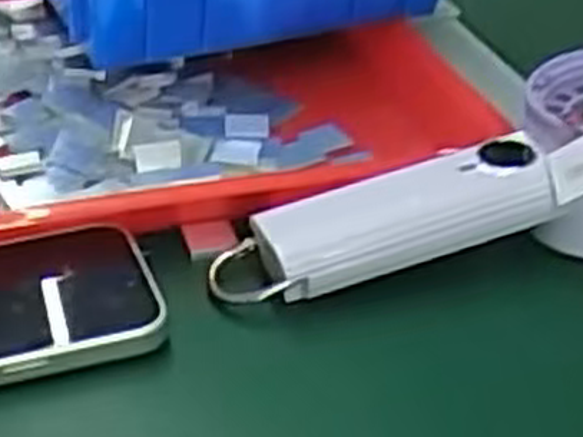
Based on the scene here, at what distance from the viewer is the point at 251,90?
0.533 m

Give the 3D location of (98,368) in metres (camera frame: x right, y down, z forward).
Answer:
(-0.067, 0.053, 0.381)

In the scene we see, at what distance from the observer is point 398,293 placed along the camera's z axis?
42.3 centimetres

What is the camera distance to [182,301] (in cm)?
41.6

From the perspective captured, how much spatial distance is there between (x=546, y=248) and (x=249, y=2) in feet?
0.591

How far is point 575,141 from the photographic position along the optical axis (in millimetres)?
418

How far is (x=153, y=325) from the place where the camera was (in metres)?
0.387

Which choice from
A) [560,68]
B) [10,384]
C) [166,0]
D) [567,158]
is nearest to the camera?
[10,384]

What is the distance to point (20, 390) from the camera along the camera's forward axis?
1.227 ft

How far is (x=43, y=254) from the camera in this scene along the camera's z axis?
423mm

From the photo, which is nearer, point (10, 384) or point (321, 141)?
point (10, 384)

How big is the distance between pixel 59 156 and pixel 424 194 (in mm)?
160

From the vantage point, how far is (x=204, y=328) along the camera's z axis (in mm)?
402

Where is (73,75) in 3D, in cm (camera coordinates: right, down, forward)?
(-10.4, -6.9, 52.4)

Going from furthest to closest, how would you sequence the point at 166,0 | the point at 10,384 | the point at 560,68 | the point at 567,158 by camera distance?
the point at 166,0
the point at 560,68
the point at 567,158
the point at 10,384

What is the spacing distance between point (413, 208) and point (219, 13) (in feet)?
0.530

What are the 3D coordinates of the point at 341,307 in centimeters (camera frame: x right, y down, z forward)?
(1.8, 3.3, 41.7)

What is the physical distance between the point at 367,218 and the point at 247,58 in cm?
14.8

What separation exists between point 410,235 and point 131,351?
112 millimetres

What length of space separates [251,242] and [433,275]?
7.0 cm

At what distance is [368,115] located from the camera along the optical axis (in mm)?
538

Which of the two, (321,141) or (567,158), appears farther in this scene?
(321,141)

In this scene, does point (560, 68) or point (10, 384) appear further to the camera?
point (560, 68)
